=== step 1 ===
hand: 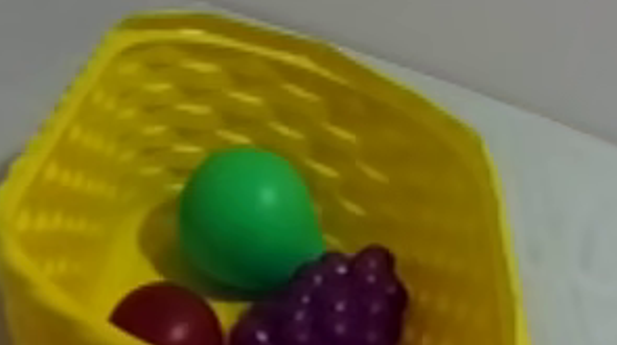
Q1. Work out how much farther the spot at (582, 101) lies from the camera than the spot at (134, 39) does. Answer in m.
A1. Approx. 0.296 meters.

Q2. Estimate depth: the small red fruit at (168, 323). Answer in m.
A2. Approx. 0.302 meters.

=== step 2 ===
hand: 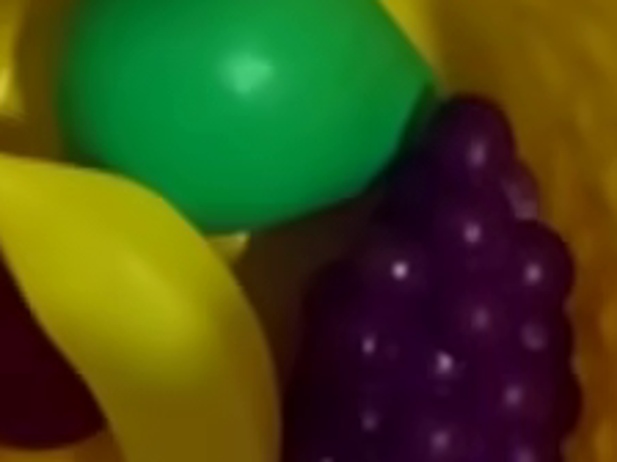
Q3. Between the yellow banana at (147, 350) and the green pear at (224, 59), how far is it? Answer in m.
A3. Approx. 0.057 meters.

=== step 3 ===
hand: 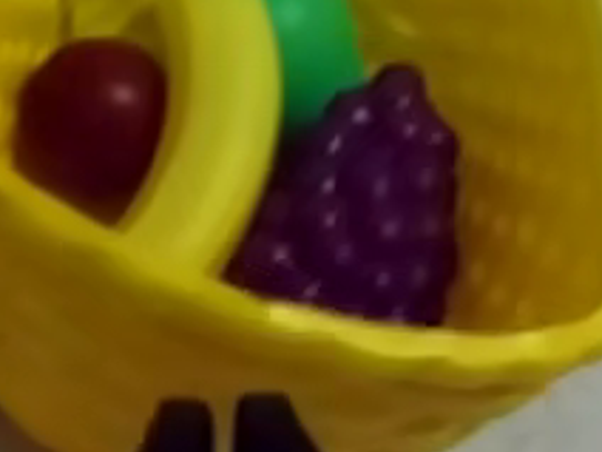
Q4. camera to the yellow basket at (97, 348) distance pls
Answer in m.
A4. Approx. 0.238 meters.

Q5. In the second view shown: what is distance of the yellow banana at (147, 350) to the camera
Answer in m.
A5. Approx. 0.200 meters.

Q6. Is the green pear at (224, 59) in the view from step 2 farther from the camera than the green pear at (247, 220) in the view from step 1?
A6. No.

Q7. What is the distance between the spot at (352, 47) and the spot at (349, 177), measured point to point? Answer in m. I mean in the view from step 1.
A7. Approx. 0.287 meters.

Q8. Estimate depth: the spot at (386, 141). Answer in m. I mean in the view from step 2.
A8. Approx. 0.217 meters.

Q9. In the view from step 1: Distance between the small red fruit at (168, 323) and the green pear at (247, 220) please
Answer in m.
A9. Approx. 0.072 meters.

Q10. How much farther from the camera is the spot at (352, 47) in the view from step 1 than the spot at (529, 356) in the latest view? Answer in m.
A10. 0.445 meters.

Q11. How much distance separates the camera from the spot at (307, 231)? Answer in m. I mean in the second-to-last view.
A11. Approx. 0.237 meters.

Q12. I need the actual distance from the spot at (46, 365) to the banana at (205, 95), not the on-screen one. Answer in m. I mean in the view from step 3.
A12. Approx. 0.095 meters.

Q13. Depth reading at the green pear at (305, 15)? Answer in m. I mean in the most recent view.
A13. Approx. 0.352 meters.

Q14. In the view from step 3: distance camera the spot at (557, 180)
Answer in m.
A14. Approx. 0.308 meters.

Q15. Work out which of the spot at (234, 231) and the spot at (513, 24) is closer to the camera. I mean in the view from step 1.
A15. The spot at (234, 231).

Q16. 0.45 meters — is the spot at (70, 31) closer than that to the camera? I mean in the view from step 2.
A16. Yes.

